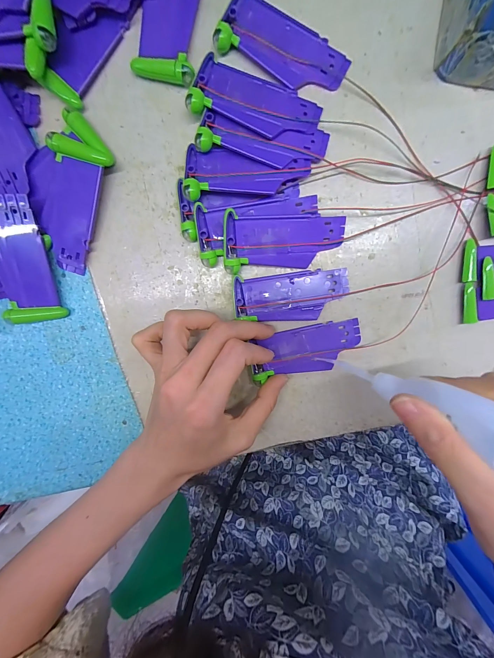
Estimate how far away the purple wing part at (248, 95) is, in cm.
18.7
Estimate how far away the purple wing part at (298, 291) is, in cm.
21.1
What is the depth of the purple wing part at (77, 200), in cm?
19.8
